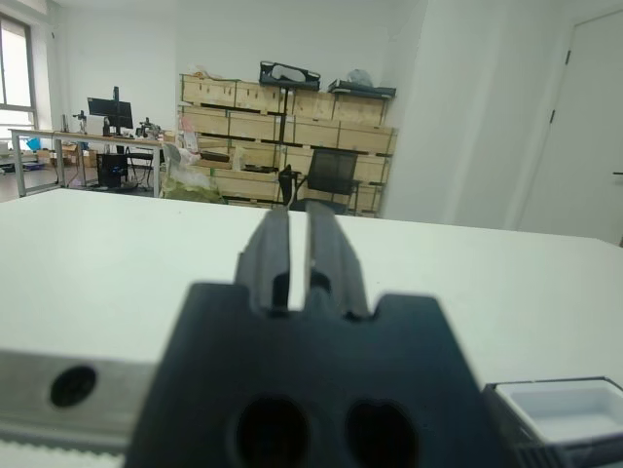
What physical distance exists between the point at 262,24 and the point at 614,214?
3097 mm

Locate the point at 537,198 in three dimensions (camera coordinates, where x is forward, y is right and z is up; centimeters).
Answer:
(217.2, 183.9, 28.8)

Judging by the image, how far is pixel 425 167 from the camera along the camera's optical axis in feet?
8.384

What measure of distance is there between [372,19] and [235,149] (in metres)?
1.820

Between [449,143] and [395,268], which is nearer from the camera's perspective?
[395,268]

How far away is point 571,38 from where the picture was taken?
1935mm

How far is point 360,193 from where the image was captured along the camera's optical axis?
2.837 meters

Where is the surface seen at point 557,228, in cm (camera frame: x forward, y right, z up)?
(197.9, 181.9, 5.2)

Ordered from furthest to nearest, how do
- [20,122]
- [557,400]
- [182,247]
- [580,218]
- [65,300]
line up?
[20,122]
[580,218]
[182,247]
[65,300]
[557,400]

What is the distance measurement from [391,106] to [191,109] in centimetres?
194.7

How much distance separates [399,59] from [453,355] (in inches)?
122.20

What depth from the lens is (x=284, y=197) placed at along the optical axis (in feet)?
9.328

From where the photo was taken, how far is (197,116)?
9.395 feet

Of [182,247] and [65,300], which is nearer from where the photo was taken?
[65,300]

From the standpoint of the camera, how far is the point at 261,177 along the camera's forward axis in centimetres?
302.8

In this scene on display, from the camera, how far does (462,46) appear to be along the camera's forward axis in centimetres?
218.9

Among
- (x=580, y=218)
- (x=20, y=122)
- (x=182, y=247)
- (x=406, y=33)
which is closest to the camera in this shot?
(x=182, y=247)

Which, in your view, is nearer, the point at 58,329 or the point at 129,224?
the point at 58,329

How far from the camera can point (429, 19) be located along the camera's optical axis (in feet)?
7.066

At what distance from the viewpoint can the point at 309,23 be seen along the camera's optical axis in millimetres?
2736

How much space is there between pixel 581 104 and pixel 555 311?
2.432 metres

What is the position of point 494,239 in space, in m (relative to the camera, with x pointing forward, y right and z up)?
(0.632, 0.437, -0.007)

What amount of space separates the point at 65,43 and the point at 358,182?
4.510 metres
